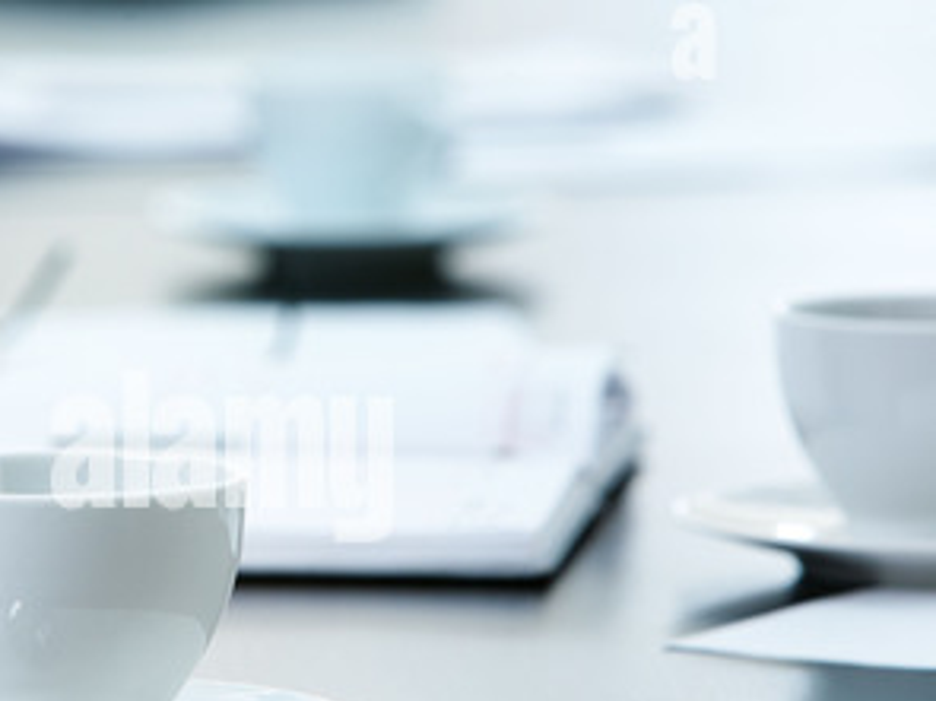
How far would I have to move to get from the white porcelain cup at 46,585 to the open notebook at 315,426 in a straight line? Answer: ~38.6 centimetres.
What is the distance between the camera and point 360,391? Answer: ~133.2 centimetres.
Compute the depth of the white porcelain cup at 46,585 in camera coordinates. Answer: ~95.6 centimetres.
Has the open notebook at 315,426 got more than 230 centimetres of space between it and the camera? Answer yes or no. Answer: No.
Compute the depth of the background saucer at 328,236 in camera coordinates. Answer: ~193.9 centimetres.
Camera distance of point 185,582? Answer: ~96.7 centimetres.
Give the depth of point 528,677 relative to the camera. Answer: ~108.2 centimetres.
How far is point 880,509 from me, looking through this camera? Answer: ~119.8 centimetres.
